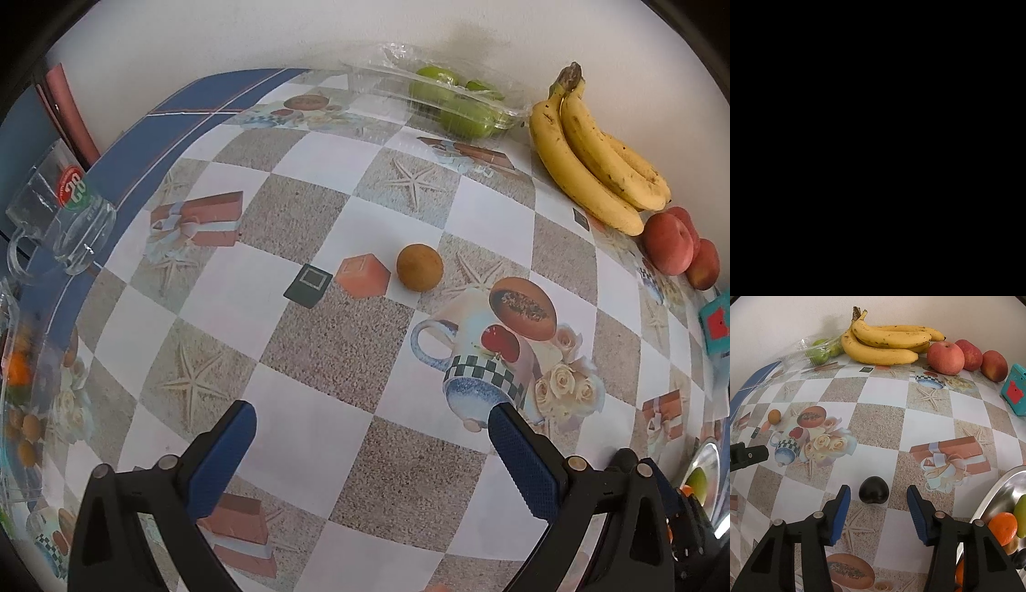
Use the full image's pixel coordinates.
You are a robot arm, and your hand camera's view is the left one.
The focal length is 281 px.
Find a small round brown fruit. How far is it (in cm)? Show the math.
Pixel: (420, 272)
Edges: (420, 243), (420, 293)
Span in pixels = 293 − 243 = 50 px
Physical span ≈ 2.6 cm
Distance = focal length × physical span ÷ span in pixels = 281 × 2.6 ÷ 50 = 14.6 cm
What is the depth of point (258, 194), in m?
0.174
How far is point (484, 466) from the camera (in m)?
0.126
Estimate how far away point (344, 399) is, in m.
0.136
